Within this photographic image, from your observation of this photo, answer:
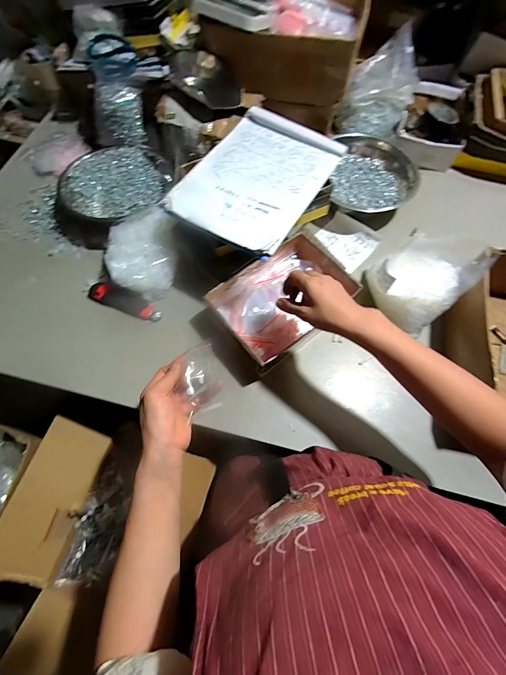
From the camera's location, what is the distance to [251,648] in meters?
0.19

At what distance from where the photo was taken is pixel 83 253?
67.2cm

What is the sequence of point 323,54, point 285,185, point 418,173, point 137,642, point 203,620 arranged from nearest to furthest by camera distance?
point 203,620
point 137,642
point 285,185
point 323,54
point 418,173

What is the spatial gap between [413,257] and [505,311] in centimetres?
23.1

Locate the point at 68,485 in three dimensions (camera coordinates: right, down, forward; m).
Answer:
(-0.375, 0.300, 0.609)

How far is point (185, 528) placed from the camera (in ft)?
1.98

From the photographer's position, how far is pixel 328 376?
56.6 centimetres

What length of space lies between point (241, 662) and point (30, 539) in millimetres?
596

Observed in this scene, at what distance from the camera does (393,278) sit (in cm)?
53.3

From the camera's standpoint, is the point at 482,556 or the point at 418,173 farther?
the point at 418,173

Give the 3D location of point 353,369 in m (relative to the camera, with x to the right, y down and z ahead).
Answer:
(0.190, 0.060, 0.569)

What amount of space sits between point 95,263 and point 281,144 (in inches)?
18.48

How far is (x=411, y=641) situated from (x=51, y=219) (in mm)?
891

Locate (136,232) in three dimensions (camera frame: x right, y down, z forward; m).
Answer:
(-0.230, -0.207, 0.593)

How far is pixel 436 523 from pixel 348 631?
0.11 metres

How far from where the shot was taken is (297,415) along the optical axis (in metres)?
0.54

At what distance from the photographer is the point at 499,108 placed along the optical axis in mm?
681

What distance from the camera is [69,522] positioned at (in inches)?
23.54

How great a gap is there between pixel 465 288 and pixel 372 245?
21.3cm

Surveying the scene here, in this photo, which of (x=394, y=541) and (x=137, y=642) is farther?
(x=137, y=642)

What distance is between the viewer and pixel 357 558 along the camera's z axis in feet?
0.72

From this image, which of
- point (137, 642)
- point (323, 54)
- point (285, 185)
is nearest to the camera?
point (137, 642)

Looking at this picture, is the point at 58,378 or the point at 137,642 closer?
the point at 137,642
